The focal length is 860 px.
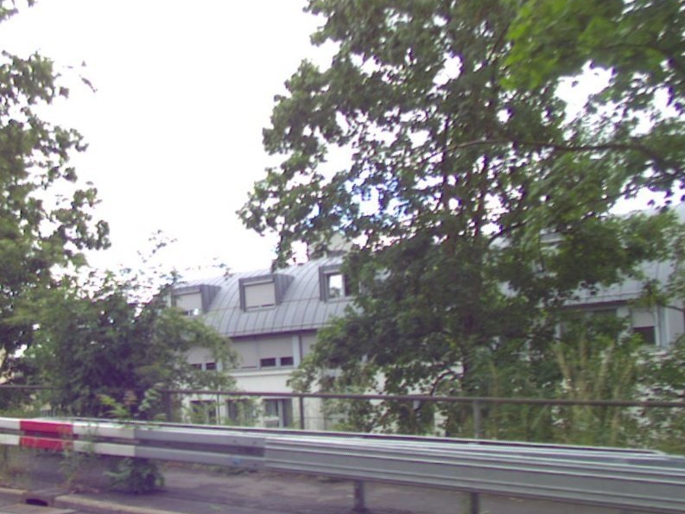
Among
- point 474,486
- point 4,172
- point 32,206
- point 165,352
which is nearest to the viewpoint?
point 474,486

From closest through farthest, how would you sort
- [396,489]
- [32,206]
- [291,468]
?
1. [291,468]
2. [396,489]
3. [32,206]

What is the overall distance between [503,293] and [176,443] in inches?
586

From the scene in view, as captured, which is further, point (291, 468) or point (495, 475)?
point (291, 468)

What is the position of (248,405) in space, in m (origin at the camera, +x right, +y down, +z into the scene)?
(-1.35, 2.09, 12.51)

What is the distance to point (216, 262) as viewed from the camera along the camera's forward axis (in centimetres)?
1061

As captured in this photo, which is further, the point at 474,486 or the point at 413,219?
the point at 413,219

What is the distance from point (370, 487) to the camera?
8949 millimetres

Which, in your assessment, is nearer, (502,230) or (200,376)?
(200,376)

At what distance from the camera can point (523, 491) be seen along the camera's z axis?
665cm

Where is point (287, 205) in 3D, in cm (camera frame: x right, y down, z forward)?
(-138, -123, 2132)

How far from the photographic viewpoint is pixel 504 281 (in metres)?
22.6

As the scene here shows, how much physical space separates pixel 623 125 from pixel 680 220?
277 inches

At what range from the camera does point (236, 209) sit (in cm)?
2069

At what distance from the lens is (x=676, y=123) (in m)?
11.1

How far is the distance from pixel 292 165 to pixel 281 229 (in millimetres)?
1683

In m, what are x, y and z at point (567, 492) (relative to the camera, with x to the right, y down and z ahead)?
(1.55, 1.63, 6.51)

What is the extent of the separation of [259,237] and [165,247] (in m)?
9.44

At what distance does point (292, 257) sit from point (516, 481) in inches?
470

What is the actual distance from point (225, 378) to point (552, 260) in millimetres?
10179

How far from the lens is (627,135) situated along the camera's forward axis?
12494mm

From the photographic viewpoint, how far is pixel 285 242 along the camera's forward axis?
68.3ft

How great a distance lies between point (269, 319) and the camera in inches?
1761
